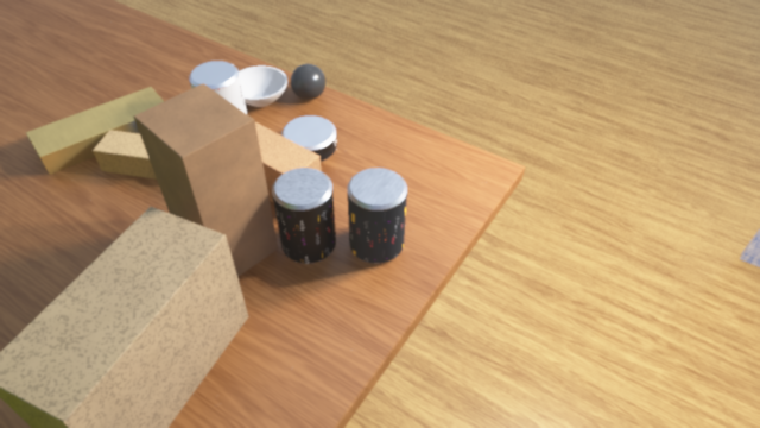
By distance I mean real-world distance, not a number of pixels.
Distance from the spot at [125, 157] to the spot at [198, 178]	30.6 cm
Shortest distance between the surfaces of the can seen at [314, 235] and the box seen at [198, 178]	0.5 cm
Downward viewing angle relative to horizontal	47°
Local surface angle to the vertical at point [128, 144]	90°
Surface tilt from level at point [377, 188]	0°
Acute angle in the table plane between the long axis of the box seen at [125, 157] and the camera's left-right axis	11°
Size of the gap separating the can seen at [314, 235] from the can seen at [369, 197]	1.8 cm
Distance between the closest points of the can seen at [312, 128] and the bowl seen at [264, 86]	6.7 cm
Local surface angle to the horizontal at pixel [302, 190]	0°
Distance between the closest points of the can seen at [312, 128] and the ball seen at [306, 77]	6.7 cm
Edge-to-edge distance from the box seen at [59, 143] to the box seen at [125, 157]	0.8 cm
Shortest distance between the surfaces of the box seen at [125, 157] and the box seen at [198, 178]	13.6 cm
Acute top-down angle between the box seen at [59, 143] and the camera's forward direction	51°
